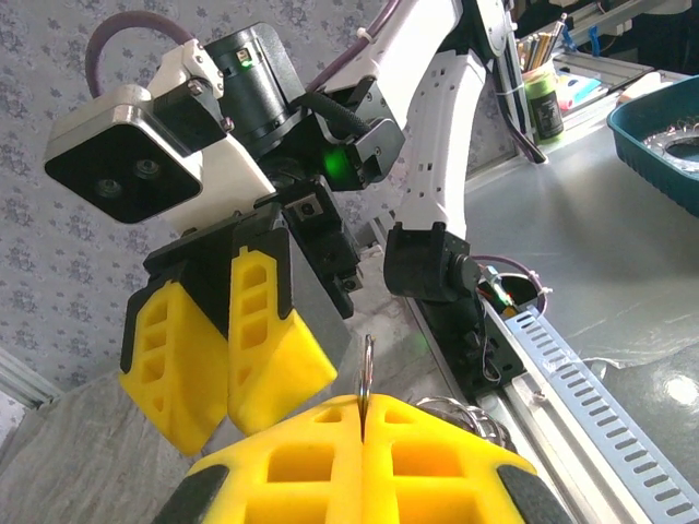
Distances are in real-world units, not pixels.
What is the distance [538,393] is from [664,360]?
11.4 cm

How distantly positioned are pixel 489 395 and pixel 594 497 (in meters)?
0.124

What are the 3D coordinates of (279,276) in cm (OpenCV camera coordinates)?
(-2.7, 0.5, 15.3)

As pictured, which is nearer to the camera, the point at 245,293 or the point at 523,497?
the point at 523,497

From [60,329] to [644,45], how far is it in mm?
1435

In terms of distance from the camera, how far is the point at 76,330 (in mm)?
791

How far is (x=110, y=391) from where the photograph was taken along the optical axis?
28.07 inches

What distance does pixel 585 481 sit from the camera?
34.6 centimetres

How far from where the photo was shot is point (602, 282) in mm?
480

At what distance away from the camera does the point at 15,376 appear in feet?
2.623

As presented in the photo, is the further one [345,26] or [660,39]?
[660,39]

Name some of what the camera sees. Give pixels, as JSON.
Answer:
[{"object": "keyring", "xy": [367, 362]}]

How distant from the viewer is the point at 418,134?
1.485 feet

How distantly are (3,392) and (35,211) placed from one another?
14.81 inches

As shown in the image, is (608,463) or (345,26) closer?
(608,463)

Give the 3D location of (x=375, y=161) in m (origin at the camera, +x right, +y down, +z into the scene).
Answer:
(0.014, -0.070, 0.293)

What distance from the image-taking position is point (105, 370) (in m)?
0.851

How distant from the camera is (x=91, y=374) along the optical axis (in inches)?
33.49
